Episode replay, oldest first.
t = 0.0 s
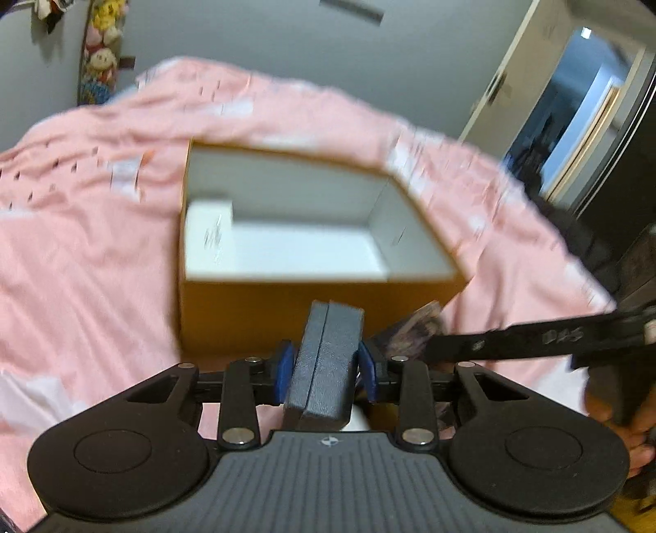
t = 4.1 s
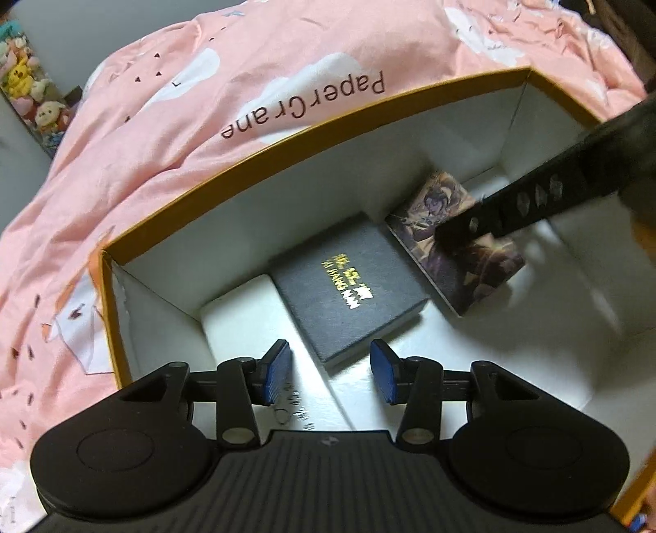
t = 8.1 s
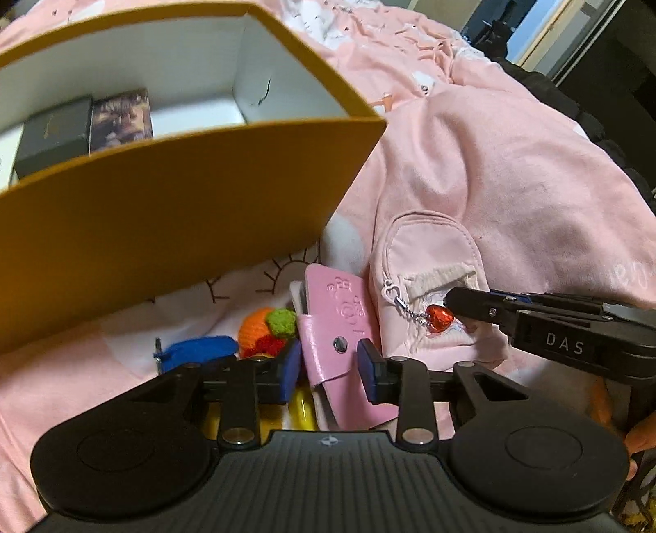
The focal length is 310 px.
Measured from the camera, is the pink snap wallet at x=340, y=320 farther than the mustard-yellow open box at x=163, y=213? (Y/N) Y.
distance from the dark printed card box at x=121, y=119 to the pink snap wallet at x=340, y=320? Around 246 millimetres.
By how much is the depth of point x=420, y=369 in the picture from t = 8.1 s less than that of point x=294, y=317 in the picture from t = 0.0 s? 162 millimetres.
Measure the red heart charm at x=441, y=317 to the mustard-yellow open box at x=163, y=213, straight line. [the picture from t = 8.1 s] Around 164 millimetres.
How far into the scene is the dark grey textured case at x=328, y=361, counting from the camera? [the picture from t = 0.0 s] Around 139 millimetres.
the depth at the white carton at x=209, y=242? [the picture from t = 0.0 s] Around 328 millimetres.
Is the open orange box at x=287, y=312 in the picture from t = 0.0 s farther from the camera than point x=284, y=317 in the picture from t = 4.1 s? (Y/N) Y.
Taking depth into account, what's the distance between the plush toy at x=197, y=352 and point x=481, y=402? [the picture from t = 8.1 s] Around 121 millimetres.
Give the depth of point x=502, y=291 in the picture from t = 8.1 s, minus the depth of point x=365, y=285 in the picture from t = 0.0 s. -70 millimetres.
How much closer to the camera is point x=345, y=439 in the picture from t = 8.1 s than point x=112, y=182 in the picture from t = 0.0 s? 251 millimetres.
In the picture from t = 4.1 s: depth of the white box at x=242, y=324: Around 182 millimetres.
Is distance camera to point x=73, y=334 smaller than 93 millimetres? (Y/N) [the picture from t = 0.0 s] N.
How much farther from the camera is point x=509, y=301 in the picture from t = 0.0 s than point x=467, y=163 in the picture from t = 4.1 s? 145 millimetres.
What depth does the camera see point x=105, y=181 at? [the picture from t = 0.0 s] Around 302 millimetres.
